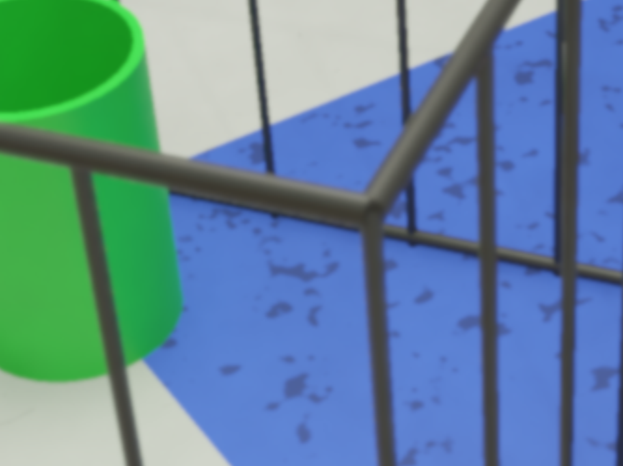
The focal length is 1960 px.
Need depth of the spot at [53, 295] from the camera.
55.3 cm.
How far from the camera would you say the spot at [424, 211] is?
62.5 cm.
Find the depth of the mug seen at [28, 202].
53.2 cm.
What's the distance between the spot at [53, 295] and the mug seen at [28, 202]?
3.3 cm.
what is distance of the spot at [310, 114] to the camera
67.3 cm.
